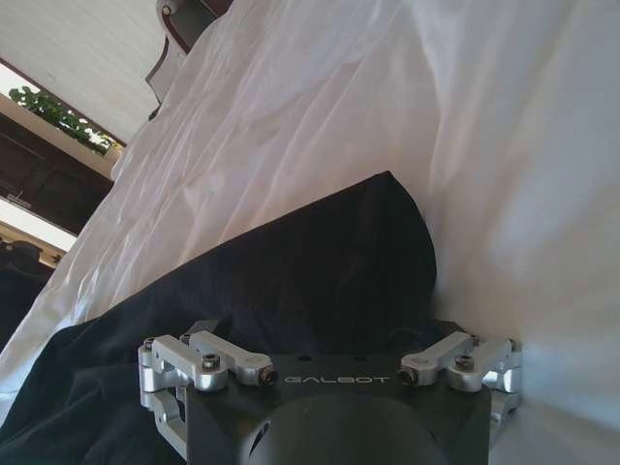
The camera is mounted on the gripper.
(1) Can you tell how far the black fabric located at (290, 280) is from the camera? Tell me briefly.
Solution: About 217 millimetres from the camera.
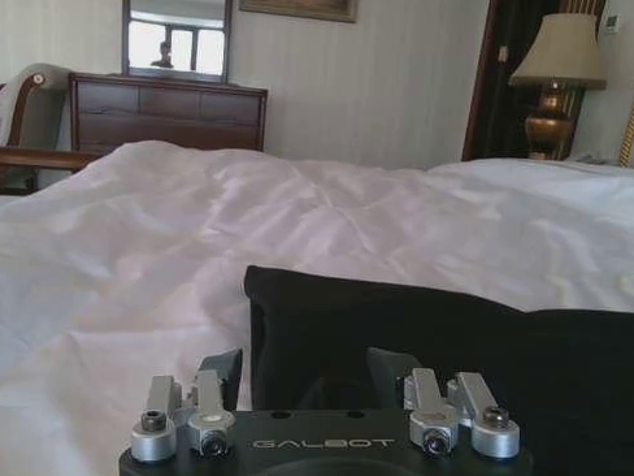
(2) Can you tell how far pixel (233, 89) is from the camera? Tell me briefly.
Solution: About 3057 millimetres from the camera.
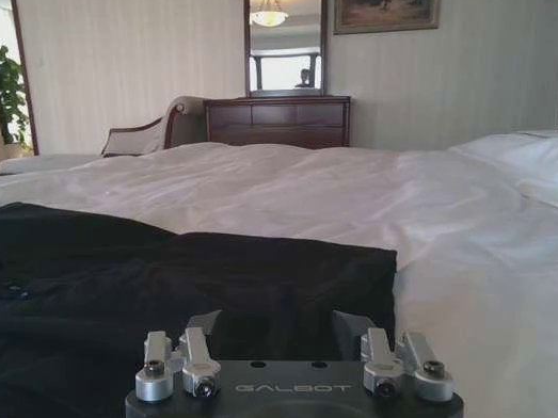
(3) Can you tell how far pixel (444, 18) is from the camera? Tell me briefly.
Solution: About 3321 millimetres from the camera.
